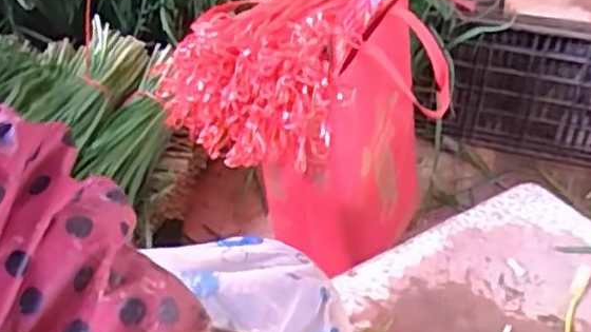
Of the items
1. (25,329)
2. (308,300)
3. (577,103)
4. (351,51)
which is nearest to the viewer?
(25,329)

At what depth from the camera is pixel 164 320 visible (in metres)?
0.31

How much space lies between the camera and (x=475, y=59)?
4.058 ft

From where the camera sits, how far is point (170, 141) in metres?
1.12

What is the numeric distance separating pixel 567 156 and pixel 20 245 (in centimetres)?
117.2

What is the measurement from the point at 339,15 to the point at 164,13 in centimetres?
34.9

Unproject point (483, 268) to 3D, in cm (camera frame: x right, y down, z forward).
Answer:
(21.1, 11.4, 79.0)

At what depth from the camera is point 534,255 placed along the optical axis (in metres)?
0.80

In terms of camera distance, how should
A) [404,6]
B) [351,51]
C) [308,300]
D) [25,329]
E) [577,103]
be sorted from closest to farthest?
1. [25,329]
2. [308,300]
3. [351,51]
4. [404,6]
5. [577,103]

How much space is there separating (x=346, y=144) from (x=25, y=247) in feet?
2.08

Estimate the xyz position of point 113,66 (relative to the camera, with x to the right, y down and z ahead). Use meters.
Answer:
(-0.278, -0.152, 1.060)

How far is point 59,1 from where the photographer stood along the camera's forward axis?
117.1cm

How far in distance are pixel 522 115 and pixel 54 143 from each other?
109.8cm

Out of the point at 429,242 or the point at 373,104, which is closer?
the point at 429,242

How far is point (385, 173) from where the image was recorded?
1029 mm

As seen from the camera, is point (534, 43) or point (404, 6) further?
point (534, 43)

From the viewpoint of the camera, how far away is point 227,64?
0.78 metres

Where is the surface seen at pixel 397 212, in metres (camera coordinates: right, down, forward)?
(0.155, 0.071, 1.072)

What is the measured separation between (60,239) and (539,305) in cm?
57.9

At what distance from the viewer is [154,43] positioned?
3.680 ft

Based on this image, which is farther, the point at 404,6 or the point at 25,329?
the point at 404,6

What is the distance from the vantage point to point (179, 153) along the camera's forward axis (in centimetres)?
111.4

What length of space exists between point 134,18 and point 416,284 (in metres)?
0.66
